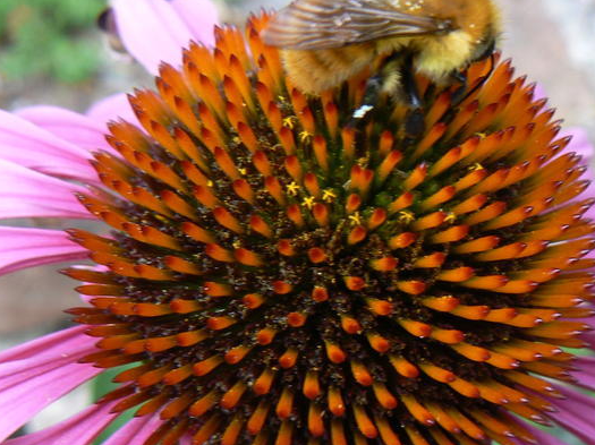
The range from the camera to the bumblebee seen at (377,22) is 10.7 cm.
